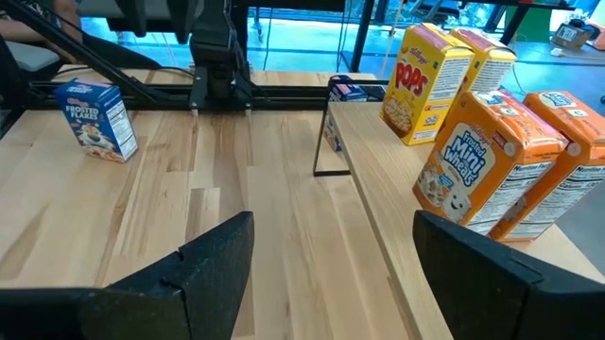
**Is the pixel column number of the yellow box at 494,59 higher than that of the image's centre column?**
Yes.

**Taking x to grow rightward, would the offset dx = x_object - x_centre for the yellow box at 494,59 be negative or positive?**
Positive.

